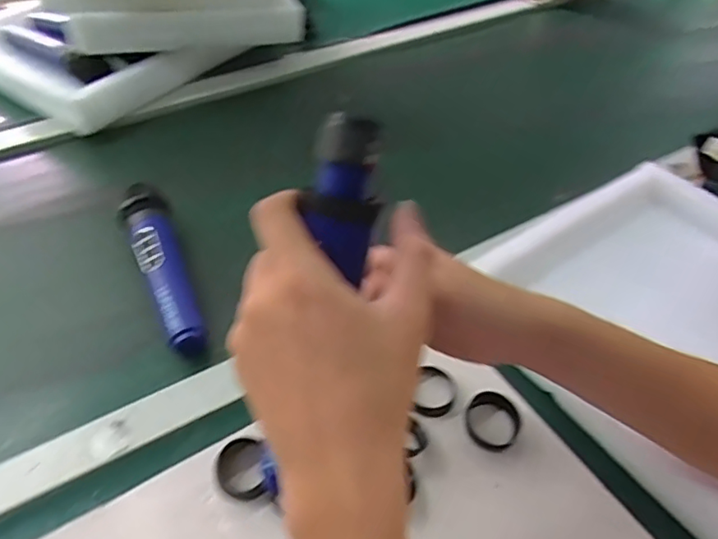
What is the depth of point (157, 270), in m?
0.505
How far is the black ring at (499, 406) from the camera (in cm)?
43.9
